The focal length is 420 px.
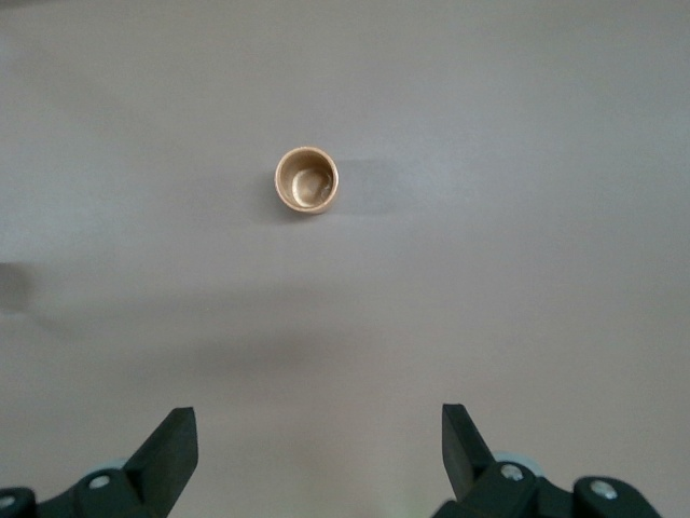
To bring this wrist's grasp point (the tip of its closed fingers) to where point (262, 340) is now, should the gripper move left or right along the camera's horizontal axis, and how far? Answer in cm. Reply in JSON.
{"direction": "left", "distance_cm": 12.6}

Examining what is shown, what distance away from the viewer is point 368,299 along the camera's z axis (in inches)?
26.16

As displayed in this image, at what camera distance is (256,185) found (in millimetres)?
647

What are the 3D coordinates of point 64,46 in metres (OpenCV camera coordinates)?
(-0.429, -0.324, 0.626)

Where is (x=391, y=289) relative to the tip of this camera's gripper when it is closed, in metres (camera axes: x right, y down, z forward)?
(0.081, -0.014, 0.499)

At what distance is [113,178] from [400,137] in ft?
1.476

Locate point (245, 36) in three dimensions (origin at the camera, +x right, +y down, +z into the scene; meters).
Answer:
(-0.154, -0.338, 0.625)

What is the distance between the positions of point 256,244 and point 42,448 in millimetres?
498

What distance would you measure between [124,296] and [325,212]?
348mm

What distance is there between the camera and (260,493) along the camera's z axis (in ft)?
2.289

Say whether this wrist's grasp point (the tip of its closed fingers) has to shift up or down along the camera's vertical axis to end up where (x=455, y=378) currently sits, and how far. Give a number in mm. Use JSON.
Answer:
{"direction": "down", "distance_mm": 131}

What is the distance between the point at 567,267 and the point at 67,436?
86.3cm

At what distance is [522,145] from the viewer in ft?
2.101

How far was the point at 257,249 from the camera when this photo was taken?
2.155 feet

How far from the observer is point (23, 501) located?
96 mm

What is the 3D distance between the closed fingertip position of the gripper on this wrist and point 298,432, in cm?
57.4

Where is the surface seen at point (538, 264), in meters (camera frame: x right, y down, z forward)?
(0.302, 0.007, 0.659)

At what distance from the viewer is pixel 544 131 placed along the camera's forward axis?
63.8 centimetres

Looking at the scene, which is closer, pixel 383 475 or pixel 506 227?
pixel 506 227

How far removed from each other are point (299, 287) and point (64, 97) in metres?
0.463

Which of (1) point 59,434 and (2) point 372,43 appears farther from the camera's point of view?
(1) point 59,434

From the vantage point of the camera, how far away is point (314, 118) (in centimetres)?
63.7

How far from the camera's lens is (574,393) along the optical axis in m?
0.678

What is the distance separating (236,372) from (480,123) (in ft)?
1.805
